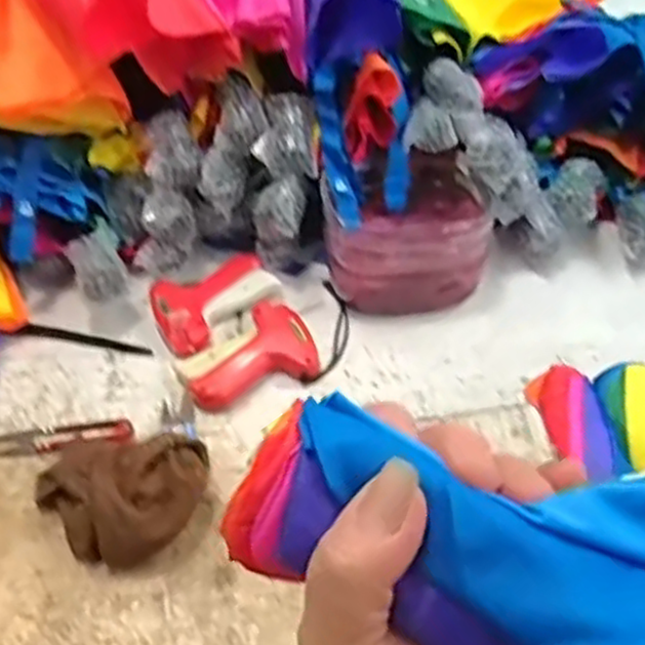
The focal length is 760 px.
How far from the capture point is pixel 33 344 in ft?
2.452

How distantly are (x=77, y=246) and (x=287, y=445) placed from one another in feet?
1.948

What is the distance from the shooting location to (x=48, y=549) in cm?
56.5

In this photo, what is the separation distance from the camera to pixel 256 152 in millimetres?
741

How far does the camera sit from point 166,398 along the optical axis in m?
0.674

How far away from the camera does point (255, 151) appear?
2.430ft

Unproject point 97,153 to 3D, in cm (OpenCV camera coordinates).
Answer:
(-22.7, -17.0, 78.5)

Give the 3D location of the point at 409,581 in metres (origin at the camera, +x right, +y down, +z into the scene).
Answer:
(0.024, 0.071, 0.202)

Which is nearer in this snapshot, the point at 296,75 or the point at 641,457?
the point at 641,457

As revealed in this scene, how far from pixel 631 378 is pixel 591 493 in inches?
16.30

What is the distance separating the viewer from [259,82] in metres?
0.783

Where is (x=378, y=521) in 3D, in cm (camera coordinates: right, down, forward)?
(1.5, 5.2, 19.4)

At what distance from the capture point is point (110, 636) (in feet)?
1.675

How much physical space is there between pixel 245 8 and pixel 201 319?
29.2cm

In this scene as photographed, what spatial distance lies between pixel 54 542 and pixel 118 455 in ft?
0.260

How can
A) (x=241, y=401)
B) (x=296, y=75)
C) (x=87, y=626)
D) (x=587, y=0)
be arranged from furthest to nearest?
(x=587, y=0) → (x=296, y=75) → (x=241, y=401) → (x=87, y=626)

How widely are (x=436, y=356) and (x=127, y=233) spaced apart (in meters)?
0.345

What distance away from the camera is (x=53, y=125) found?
0.746m

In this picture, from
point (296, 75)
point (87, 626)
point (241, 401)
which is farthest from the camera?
point (296, 75)

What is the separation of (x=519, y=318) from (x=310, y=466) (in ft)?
1.804

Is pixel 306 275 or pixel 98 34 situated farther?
pixel 306 275

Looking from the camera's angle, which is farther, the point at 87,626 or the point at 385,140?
the point at 385,140

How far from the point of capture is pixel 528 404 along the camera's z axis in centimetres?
58.2
